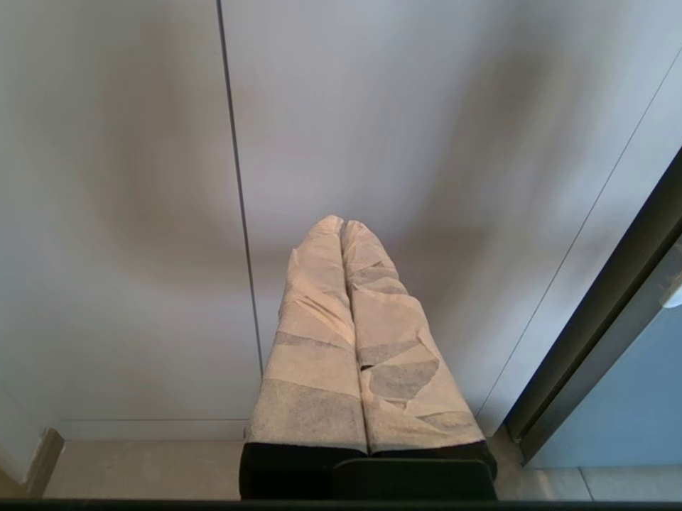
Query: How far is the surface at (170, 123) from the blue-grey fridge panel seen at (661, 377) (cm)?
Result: 84.9 cm
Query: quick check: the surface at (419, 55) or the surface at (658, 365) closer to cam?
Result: the surface at (419, 55)
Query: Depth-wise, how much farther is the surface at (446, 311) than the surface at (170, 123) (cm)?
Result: 28.7 cm
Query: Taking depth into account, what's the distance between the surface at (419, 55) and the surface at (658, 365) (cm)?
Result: 64.3 cm
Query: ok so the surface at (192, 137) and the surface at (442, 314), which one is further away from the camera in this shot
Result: the surface at (442, 314)
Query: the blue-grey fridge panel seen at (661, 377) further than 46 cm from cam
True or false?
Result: true
